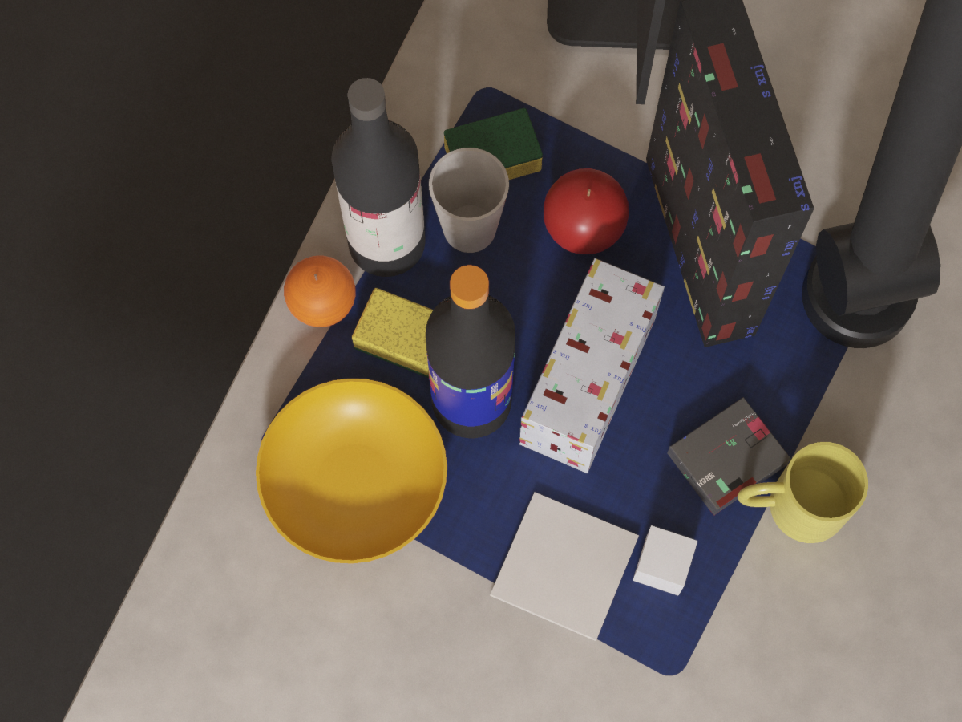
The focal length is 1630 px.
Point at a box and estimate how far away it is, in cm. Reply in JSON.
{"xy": [590, 365], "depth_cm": 147.0}
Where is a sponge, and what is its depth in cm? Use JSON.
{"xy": [394, 331], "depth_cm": 154.0}
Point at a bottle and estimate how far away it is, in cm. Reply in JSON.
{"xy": [470, 357], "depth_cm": 134.6}
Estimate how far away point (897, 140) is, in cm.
129.7
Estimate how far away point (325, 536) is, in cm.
149.8
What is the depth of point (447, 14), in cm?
168.9
